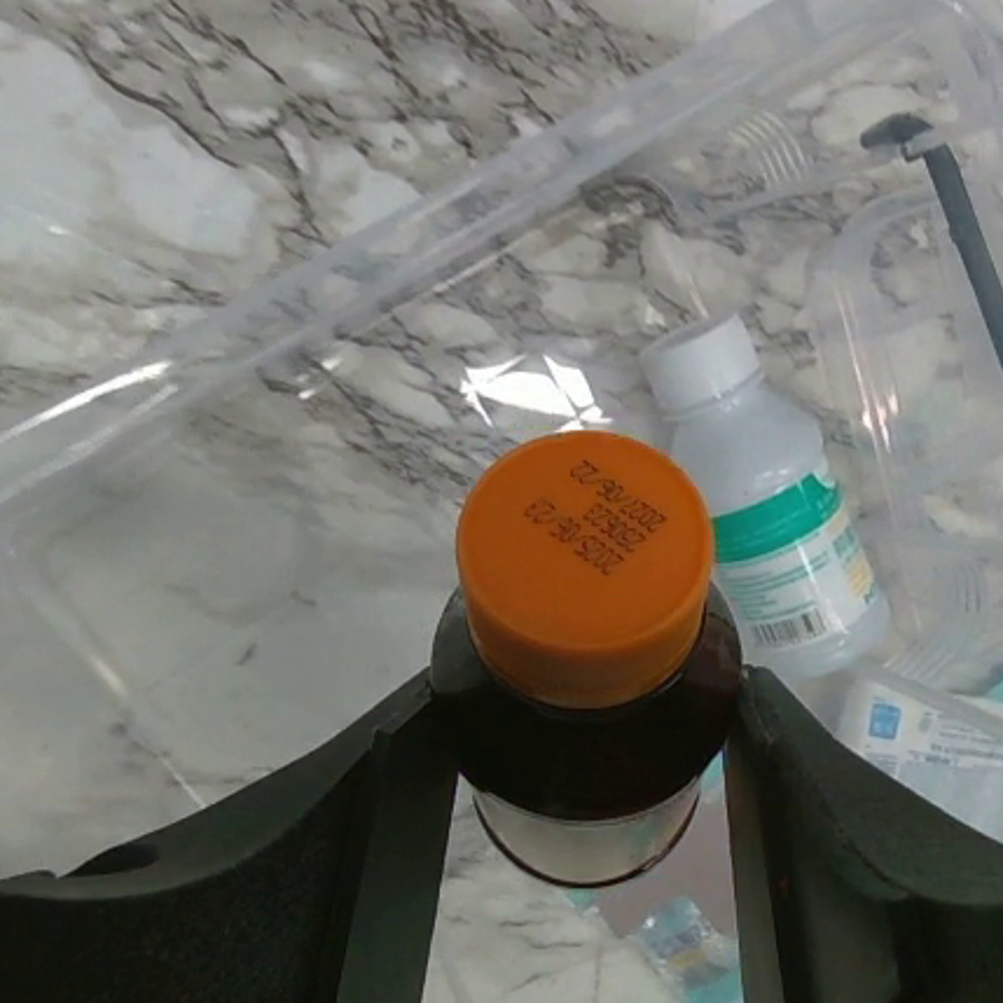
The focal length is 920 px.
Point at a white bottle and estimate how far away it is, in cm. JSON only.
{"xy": [796, 578], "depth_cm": 24.6}
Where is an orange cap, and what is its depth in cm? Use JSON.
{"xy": [583, 538], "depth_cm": 10.1}
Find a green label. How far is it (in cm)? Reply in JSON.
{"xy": [754, 531], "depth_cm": 24.2}
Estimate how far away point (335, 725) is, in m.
0.25
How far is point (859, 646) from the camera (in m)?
0.26
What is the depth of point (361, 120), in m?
0.23
